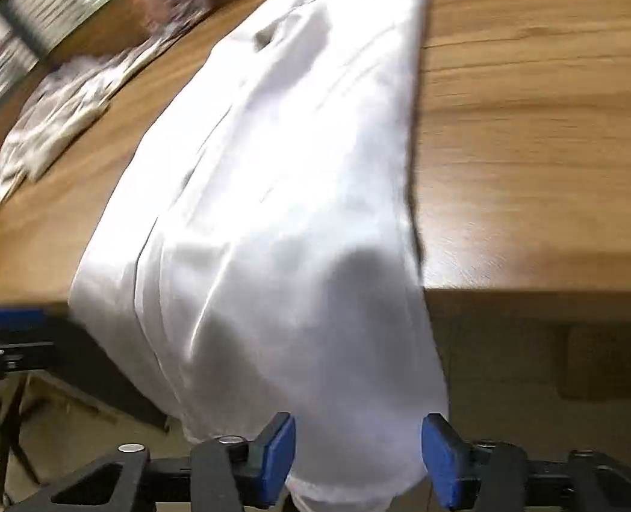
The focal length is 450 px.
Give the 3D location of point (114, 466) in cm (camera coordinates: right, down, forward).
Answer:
(-4.2, 4.1, 7.8)

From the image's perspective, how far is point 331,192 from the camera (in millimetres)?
203

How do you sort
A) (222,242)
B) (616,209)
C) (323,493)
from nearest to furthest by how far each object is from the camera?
(616,209) → (323,493) → (222,242)

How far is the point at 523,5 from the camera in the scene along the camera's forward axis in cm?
28.7

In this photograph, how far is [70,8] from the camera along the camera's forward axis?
0.785 m

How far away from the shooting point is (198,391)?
0.730 ft

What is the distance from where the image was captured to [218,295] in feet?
0.649

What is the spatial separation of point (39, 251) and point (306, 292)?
1.268 ft

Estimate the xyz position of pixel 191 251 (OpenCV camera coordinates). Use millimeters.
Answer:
(-65, -3, 232)

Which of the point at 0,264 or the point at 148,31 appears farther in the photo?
the point at 148,31

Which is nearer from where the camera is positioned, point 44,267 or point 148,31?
point 44,267

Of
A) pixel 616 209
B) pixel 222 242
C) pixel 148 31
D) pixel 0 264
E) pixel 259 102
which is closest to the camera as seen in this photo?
pixel 616 209

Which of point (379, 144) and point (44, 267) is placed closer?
point (379, 144)

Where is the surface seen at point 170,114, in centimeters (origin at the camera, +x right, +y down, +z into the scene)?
(-13.6, -13.4, 39.2)

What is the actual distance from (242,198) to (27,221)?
451 mm

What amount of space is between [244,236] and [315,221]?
0.034 metres

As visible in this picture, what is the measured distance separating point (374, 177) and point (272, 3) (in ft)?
1.419

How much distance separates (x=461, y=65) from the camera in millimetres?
264

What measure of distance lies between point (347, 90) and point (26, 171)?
0.688 meters

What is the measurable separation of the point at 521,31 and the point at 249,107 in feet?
0.649

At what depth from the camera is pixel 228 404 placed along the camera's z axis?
217 millimetres

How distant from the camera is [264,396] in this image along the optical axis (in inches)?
7.79

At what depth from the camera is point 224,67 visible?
0.396m
